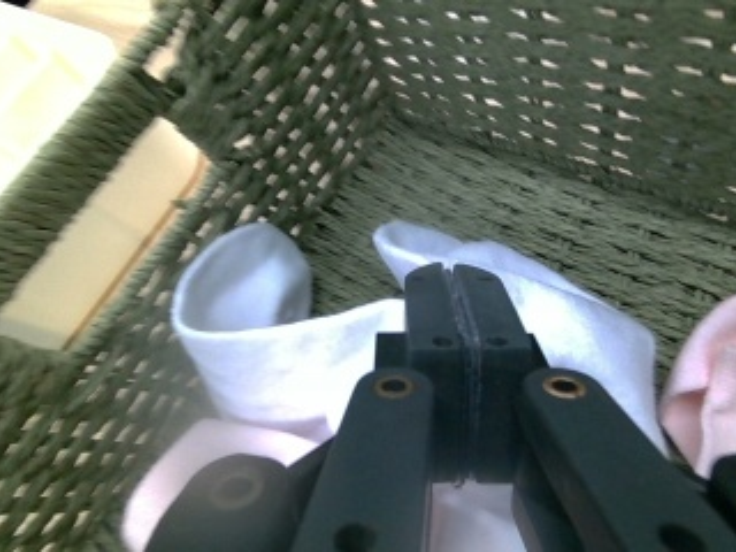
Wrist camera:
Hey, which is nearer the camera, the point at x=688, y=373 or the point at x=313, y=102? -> The point at x=688, y=373
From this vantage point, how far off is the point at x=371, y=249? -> ~223 mm
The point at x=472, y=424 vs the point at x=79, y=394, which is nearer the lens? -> The point at x=472, y=424
